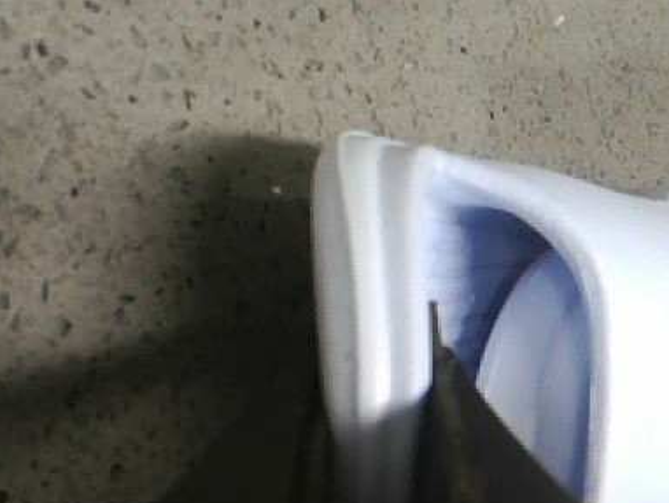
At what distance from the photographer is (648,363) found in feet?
0.46

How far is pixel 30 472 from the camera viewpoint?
11.9cm

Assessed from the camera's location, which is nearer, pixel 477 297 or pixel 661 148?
pixel 477 297

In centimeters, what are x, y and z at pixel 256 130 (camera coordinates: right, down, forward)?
(-1.4, -2.2, 15.7)

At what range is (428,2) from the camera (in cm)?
20.4

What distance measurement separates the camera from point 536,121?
9.10 inches

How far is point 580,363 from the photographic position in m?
0.15

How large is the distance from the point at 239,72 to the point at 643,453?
0.10 m

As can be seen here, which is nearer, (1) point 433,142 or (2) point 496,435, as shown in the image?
(2) point 496,435

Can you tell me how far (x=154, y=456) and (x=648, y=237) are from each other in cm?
9.2

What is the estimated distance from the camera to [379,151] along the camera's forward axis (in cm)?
13.0

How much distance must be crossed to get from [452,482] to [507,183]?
71 mm

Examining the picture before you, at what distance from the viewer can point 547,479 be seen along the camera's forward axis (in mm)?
86

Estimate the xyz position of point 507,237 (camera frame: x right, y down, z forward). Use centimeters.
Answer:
(3.2, -0.3, 15.7)

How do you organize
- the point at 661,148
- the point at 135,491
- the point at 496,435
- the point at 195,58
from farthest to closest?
the point at 661,148 > the point at 195,58 > the point at 135,491 > the point at 496,435

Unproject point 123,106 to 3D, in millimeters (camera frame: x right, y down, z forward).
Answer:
(-34, -23, 138)

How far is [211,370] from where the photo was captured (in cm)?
14.2

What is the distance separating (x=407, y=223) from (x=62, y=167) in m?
0.05

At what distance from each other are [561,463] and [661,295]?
0.03 meters

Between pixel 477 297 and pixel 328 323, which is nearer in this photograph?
pixel 328 323

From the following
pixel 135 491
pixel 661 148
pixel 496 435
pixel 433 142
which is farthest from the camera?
pixel 661 148

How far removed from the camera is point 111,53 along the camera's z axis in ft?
0.45
